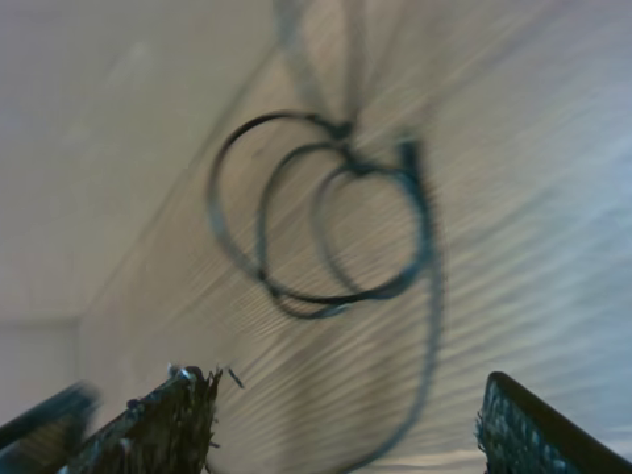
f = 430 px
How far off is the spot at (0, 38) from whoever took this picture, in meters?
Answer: 0.358 meters
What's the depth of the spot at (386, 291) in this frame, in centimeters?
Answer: 30.2 centimeters
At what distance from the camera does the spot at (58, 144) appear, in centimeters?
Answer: 48.6 centimeters
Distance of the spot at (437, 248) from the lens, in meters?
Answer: 0.268 meters
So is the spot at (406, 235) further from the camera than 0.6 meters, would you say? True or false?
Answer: false
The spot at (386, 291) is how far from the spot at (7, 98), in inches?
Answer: 15.2 inches
